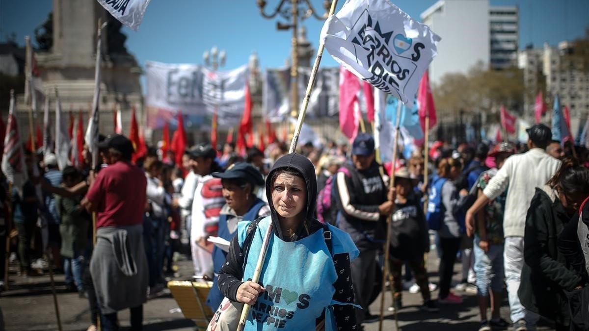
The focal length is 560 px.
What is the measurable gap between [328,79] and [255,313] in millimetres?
18792

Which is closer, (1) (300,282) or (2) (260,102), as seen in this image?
(1) (300,282)

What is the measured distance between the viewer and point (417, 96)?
28.7 ft

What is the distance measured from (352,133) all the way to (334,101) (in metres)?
12.4

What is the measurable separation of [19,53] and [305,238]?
196 ft

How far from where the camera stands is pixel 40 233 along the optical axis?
913cm

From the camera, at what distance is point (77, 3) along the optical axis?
2625cm

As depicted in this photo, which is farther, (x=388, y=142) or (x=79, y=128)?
(x=79, y=128)

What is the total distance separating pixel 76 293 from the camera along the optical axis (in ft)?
26.2

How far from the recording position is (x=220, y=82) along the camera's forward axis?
19.4 metres

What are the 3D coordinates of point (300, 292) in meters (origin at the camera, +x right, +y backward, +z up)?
(0.03, -2.71, -0.62)

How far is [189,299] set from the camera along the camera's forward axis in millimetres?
4211

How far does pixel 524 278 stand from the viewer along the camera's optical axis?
4301mm

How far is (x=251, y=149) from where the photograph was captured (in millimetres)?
9922

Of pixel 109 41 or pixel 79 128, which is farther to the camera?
pixel 109 41

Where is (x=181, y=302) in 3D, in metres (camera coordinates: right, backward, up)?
(-0.86, -4.23, -1.04)

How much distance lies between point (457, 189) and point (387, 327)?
224 cm

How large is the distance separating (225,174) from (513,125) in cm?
1884

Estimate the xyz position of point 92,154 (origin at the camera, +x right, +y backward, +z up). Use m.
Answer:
(-2.09, -5.76, 0.12)

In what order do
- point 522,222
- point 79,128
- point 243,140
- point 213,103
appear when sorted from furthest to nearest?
point 213,103 > point 243,140 > point 79,128 > point 522,222

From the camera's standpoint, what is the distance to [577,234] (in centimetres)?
347

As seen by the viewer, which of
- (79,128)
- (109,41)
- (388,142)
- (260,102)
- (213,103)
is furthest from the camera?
(260,102)

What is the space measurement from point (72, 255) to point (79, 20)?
21.5 metres
